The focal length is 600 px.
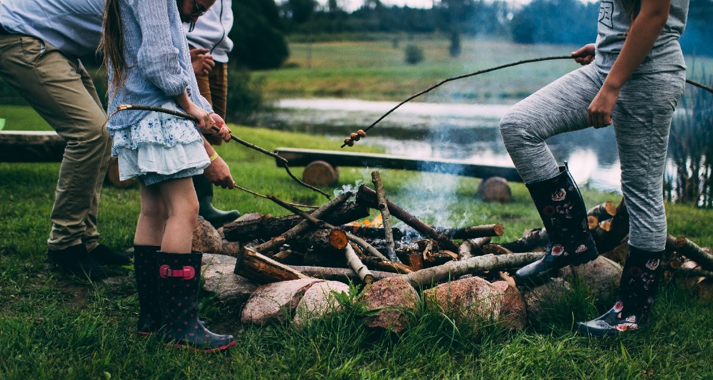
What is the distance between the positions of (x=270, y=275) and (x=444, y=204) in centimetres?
347

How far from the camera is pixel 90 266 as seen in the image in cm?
365

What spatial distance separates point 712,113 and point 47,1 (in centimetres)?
750

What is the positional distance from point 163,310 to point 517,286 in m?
1.89

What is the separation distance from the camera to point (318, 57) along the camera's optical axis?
102ft

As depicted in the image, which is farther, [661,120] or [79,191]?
[79,191]

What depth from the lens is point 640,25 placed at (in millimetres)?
2553

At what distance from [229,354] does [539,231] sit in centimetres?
215

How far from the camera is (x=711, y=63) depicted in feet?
25.4

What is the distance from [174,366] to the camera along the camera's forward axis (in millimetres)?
2463

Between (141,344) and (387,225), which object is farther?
(387,225)

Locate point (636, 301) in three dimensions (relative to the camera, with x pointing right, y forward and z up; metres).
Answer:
(1.40, 2.99, -0.56)

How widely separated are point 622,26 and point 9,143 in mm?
6096

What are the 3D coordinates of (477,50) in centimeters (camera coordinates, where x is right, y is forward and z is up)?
(422, 2081, 486)

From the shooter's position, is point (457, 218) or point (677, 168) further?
point (677, 168)

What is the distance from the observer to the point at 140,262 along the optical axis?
112 inches

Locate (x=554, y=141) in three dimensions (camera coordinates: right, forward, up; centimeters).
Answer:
(490, 1480, 120)

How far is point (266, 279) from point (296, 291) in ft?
0.99

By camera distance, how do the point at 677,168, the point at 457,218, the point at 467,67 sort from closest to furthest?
the point at 457,218
the point at 677,168
the point at 467,67

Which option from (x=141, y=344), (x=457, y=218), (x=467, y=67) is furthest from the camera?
(x=467, y=67)

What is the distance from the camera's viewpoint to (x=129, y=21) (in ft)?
8.18

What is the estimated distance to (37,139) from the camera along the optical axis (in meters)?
6.44

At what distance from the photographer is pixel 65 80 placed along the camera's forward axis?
3463 millimetres
